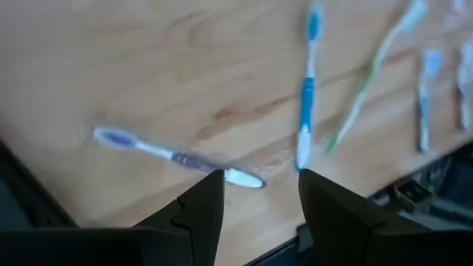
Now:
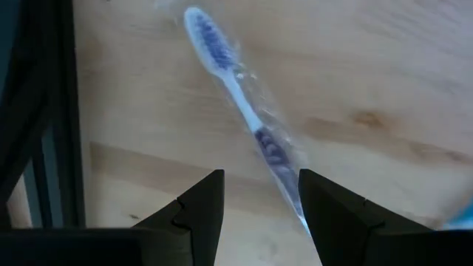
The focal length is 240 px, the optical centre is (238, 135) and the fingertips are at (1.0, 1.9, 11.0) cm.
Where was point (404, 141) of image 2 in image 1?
[249, 111]
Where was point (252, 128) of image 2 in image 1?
[168, 157]
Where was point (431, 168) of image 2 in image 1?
[270, 114]
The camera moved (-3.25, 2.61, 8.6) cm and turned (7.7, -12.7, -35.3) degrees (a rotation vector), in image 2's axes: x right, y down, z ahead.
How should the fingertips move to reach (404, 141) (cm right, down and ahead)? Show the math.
Match in image 1: (249, 111)
Lens distortion: small
Corrected for the turn = (249, 111) rotated by (-7.7, 12.7, 35.3) degrees = (303, 169)
Disparity in x = 303 − 404 = -101 px
Pixels from centre = 303 − 238 = 65 px
Depth = (focal length × move right − pixels from centre × move ahead) ÷ disparity = (240 × (-3.25) − 65 × 8.6) ÷ (-101) = (-780 − 559) ÷ (-101) = -1339 ÷ (-101) = 13.3 cm
Right of the camera = (x − centre x) × depth ÷ focal length = (404 − 238) × 13.3 ÷ 240 = 9.2 cm
Down from the camera = (y − centre y) × depth ÷ focal length = (141 − 135) × 13.3 ÷ 240 = 0.3 cm
From the fingertips = (right, down, depth) − fingertips = (9.2, 0.3, 13.3) − (1.0, 1.9, 11.0) = (8.2, -1.6, 2.3) cm
Between the fingers? no
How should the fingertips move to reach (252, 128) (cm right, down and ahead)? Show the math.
Match in image 1: (168, 157)
Lens distortion: small
Corrected for the turn = (168, 157) rotated by (-7.7, 12.7, 35.3) degrees = (210, 159)
Disparity in x = 210 − 252 = -42 px
Pixels from centre = 210 − 238 = -28 px
Depth = (focal length × move right − pixels from centre × move ahead) ÷ disparity = (240 × (-3.25) − (-28) × 8.6) ÷ (-42) = (-780 − (-240.8)) ÷ (-42) = -539.2 ÷ (-42) = 12.8 cm
Right of the camera = (x − centre x) × depth ÷ focal length = (252 − 238) × 12.8 ÷ 240 = 0.7 cm
Down from the camera = (y − centre y) × depth ÷ focal length = (128 − 135) × 12.8 ÷ 240 = -0.4 cm
From the fingertips = (right, down, depth) − fingertips = (0.7, -0.4, 12.8) − (1.0, 1.9, 11.0) = (-0.3, -2.3, 1.8) cm
Between the fingers? no
